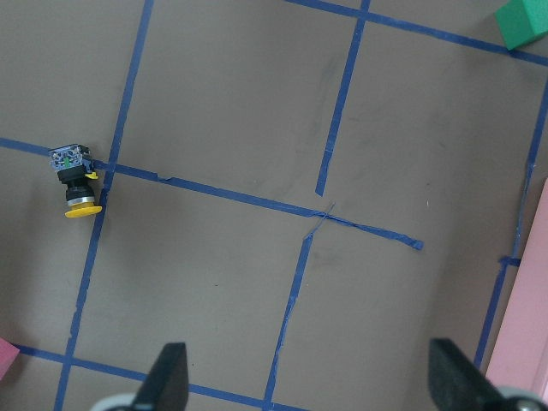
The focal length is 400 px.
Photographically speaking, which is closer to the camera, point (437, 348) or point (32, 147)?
point (437, 348)

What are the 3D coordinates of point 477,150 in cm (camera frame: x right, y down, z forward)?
(23.8, -6.7, 46.8)

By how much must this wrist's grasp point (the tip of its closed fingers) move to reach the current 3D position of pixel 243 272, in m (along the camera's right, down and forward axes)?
(-0.050, 0.021, 0.312)

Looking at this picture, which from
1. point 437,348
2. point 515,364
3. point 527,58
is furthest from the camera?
point 527,58

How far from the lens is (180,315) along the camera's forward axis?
18.67 inches

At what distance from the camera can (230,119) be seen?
46.3cm

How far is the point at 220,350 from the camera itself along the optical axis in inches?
18.77

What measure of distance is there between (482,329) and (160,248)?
0.40 meters

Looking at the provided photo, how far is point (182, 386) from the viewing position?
13.9 centimetres

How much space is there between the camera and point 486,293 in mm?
476

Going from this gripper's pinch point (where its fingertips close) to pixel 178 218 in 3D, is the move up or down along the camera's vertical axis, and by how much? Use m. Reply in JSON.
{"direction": "up", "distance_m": 0.044}

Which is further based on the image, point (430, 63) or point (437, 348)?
point (430, 63)

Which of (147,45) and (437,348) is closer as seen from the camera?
(437,348)

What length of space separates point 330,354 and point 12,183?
1.406ft

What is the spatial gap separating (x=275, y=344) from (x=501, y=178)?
1.094 ft

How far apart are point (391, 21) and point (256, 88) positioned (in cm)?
17.4

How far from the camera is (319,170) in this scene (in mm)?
467

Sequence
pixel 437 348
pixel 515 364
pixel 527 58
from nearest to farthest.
pixel 437 348 < pixel 515 364 < pixel 527 58

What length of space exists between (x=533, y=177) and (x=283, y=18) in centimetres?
34.9

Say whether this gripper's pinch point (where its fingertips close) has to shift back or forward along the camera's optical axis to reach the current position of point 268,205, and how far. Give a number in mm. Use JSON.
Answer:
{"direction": "forward", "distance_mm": 308}

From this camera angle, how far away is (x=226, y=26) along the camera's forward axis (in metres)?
0.46

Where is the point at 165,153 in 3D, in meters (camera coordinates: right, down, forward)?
(-0.128, -0.062, 0.465)

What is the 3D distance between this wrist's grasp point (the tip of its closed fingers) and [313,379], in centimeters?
35.5

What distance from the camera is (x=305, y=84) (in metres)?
0.46

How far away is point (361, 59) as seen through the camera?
461mm

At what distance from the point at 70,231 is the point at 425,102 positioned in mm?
444

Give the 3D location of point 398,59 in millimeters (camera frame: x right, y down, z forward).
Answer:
(143, -171, 461)
